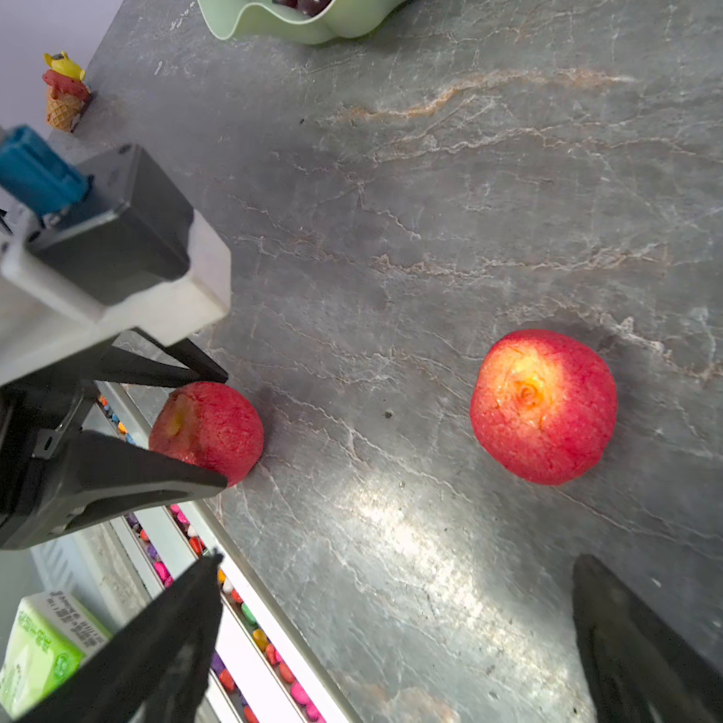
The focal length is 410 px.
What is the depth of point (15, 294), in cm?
12.2
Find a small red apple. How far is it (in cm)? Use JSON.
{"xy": [543, 408], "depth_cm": 13.1}
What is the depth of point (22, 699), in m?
0.23
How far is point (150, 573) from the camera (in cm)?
25.3
